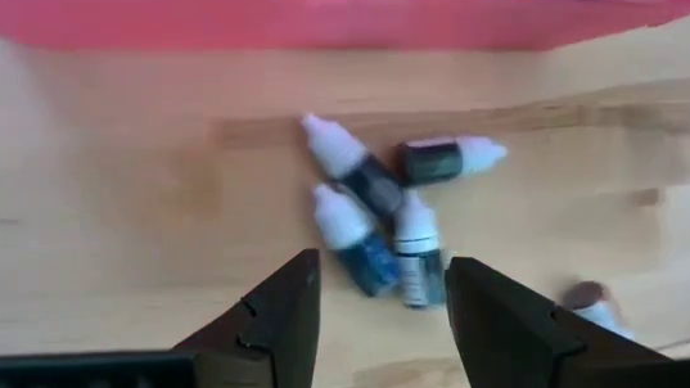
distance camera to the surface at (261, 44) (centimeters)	15.5
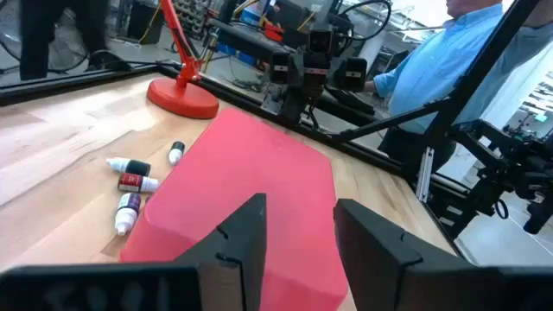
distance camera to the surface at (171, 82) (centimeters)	46.8
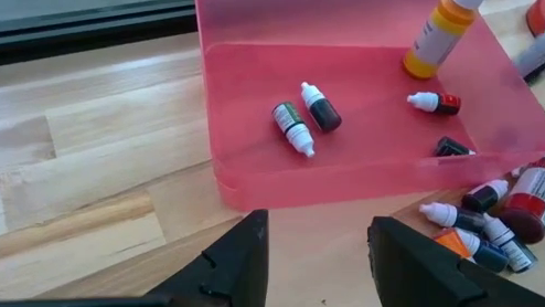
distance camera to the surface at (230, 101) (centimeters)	30.3
